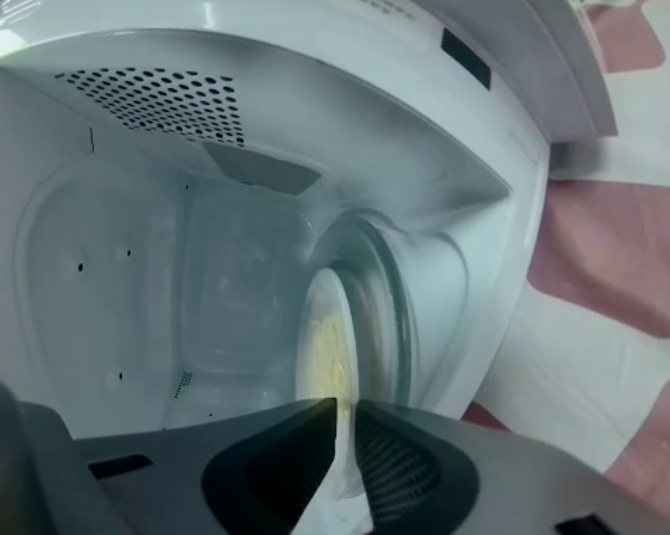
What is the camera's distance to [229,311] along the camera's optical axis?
0.28m

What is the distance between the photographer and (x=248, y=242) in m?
0.28

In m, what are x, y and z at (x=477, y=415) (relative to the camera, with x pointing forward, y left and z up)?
(0.089, -0.082, -0.083)

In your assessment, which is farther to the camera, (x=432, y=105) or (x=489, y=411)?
(x=489, y=411)

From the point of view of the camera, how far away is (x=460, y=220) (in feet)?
0.27

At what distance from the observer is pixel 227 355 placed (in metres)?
0.29

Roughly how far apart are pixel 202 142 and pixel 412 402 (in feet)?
0.56

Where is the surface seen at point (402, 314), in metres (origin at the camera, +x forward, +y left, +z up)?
(0.100, -0.034, -0.023)

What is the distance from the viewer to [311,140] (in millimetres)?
78

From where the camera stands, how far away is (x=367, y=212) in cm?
15.0

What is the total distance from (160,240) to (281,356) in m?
0.24

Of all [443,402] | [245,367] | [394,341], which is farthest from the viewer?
[245,367]

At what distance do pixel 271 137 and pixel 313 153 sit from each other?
0.063 ft

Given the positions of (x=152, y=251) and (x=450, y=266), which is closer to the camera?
(x=450, y=266)

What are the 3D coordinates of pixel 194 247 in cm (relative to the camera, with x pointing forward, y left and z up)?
(25.4, 18.6, 3.0)

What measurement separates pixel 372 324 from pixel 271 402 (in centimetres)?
25.8

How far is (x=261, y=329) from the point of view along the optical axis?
0.30 m

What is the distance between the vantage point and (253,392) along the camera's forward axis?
280 millimetres

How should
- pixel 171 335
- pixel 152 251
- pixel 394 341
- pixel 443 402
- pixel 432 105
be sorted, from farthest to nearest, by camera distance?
pixel 171 335 → pixel 152 251 → pixel 394 341 → pixel 443 402 → pixel 432 105

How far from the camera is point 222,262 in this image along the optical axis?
0.890 ft

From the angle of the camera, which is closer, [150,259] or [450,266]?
[450,266]

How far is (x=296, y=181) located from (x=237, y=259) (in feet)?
0.58

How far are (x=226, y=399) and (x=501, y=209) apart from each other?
363 millimetres
